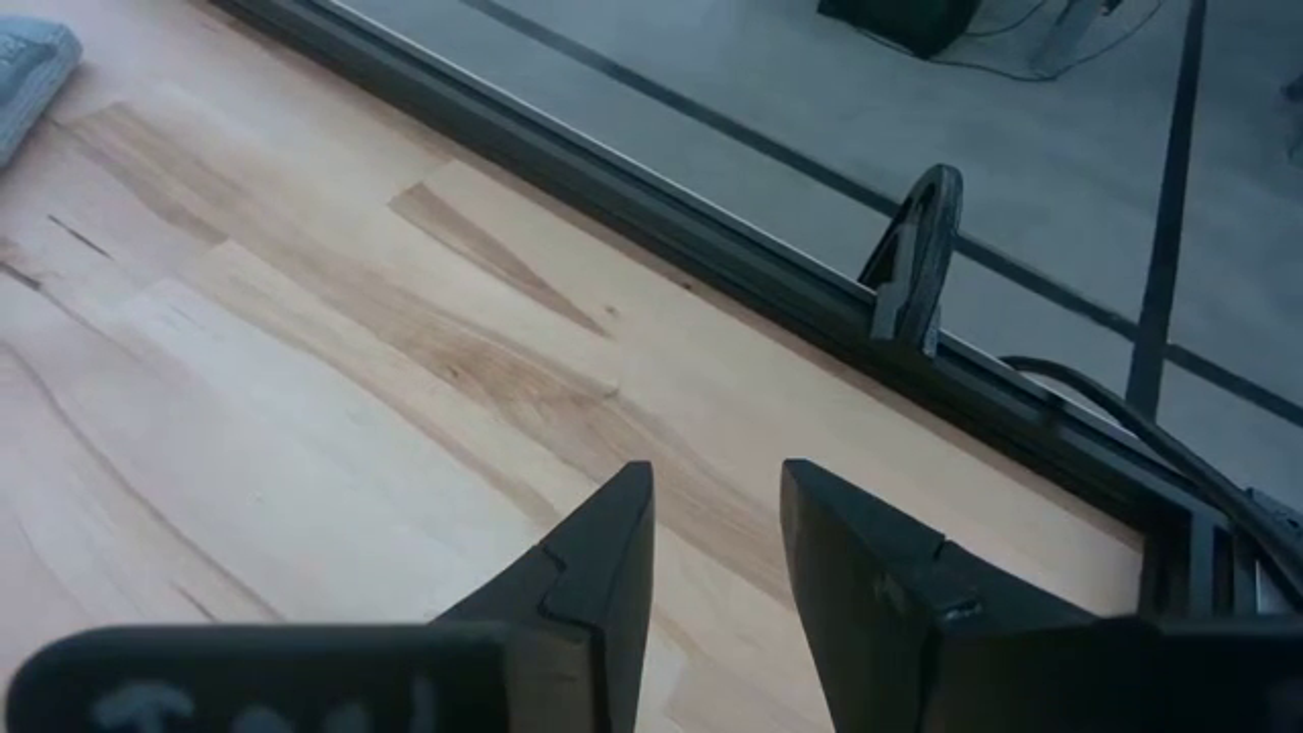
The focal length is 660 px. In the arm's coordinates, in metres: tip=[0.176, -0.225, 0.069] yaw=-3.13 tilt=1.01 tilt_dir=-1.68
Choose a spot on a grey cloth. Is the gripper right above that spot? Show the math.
Grey cloth: pixel (37, 41)
Spot straight below the gripper: (629, 629)
Error right in the picture ≈ -0.238 m
Error up in the picture ≈ 0.200 m
Picture right, in the arm's axes = (cos(yaw), sin(yaw)) = (cos(-3.13), sin(-3.13)) = (-1.000, -0.012)
Picture up, in the arm's axes = (-sin(yaw), cos(yaw)) = (0.012, -1.000)
Move = error right × picture right + error up × picture up = -0.238 × (-1.000, -0.012) + 0.200 × (0.012, -1.000) = (0.240, -0.197) m
Target = tip + move = (0.176, -0.225) + (0.240, -0.197) = (0.416, -0.422) m
Distance to move = √(0.240² + (-0.197)²) = 0.310 m
Lined up (within 0.02 m)? 0.310 ≥ 0.02, so no
